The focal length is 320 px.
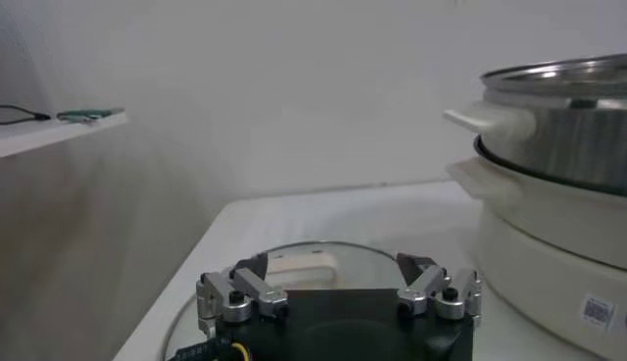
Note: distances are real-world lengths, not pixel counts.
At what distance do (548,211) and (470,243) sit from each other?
196mm

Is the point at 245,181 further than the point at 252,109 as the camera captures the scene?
Yes

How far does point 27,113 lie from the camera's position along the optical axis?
60.4 cm

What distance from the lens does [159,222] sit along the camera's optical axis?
71.3 cm

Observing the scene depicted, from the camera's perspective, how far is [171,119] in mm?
627

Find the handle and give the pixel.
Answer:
[304,265]

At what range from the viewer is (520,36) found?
0.55 metres

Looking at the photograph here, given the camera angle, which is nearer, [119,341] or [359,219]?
[359,219]

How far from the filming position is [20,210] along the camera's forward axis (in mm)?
715

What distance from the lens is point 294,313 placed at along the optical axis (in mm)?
159

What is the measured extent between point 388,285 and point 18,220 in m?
0.84

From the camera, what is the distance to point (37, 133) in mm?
380

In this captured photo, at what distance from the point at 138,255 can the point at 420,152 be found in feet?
2.21

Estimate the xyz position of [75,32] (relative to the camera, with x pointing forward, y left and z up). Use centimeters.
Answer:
(57.3, 43.3, 27.1)

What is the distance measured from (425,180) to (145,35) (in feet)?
1.95

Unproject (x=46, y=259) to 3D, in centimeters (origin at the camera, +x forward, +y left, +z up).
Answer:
(76.3, 64.7, -18.1)

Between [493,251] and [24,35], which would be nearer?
[493,251]

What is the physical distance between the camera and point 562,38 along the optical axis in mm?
550
